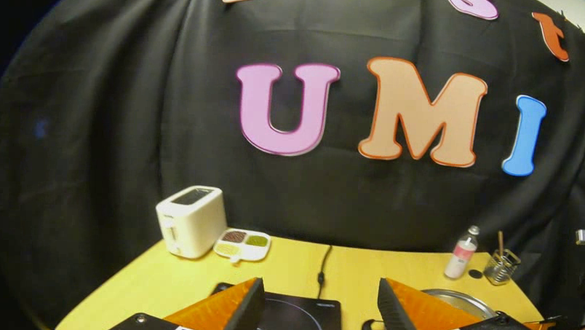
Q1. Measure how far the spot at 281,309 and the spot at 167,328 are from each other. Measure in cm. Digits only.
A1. 37.6

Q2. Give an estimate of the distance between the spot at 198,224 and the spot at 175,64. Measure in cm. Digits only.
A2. 63.0

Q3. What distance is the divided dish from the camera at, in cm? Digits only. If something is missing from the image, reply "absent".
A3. 63.2

